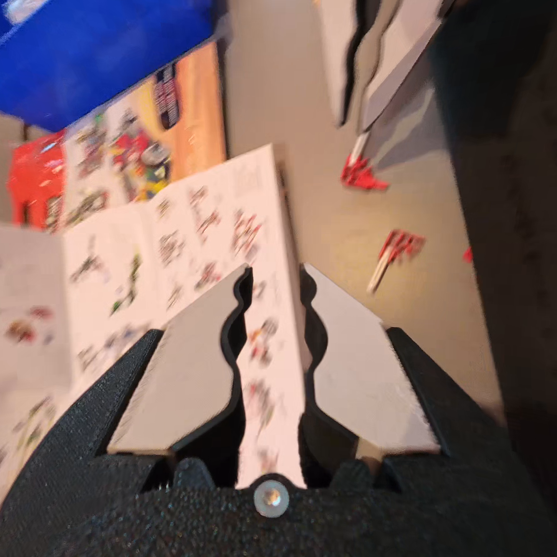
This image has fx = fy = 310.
Depth estimate for the spot at column 381, row 369, please.
Answer:
8 centimeters
Tell me which of the spot at column 150, row 544 and the spot at column 88, row 369 sits nearer to the lens.
Answer:
the spot at column 150, row 544
Is the spot at column 268, row 85 out past 20 centimeters from the camera? Reply YES or NO.
Answer:
YES
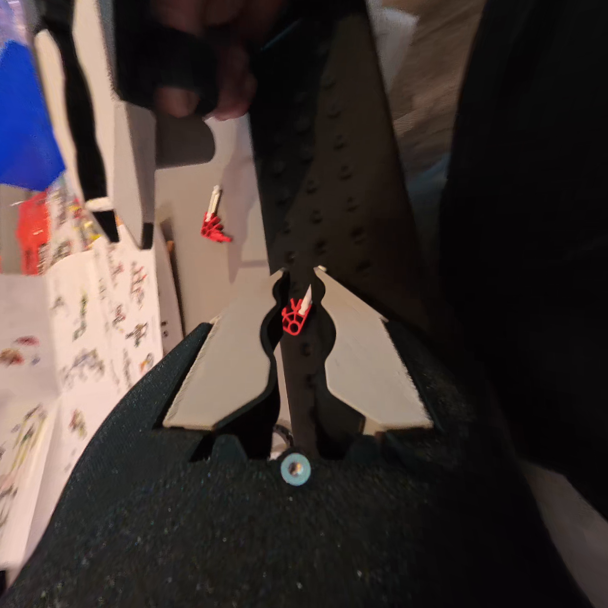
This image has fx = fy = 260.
Depth estimate for the spot at column 177, row 546, please.
Answer:
4 centimeters
Tell me which of the spot at column 193, row 429 and the spot at column 45, row 127 sits nearer to the lens.
Answer:
the spot at column 193, row 429
Is the spot at column 578, row 462 out past 9.6 centimeters from the camera? Reply YES or NO.
Answer:
YES
